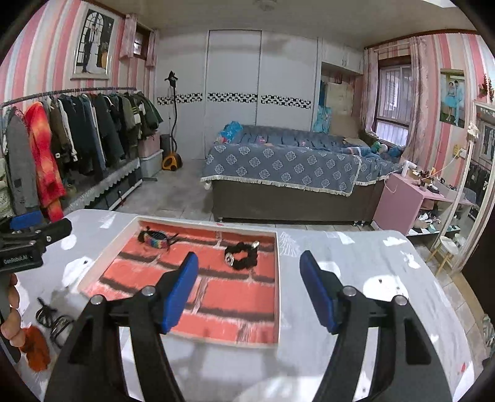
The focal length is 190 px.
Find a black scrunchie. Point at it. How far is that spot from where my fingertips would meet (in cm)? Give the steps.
Where the fingertips would meet: at (249, 255), depth ≈ 12.9 cm
Black scrunchie: at (250, 261), depth ≈ 33.6 cm
Forward = object depth − fingertip depth = 33.6 − 12.9 = 20.7 cm
Right of the fingertips ≈ 0.3 cm
Down from the fingertips ≈ 7.0 cm
Total distance = √(forward² + right² + down²) = √(20.7² + 0.3² + 7.0²) = 21.9 cm
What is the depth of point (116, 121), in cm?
144.2
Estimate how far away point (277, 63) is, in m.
2.66
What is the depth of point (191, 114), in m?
3.10
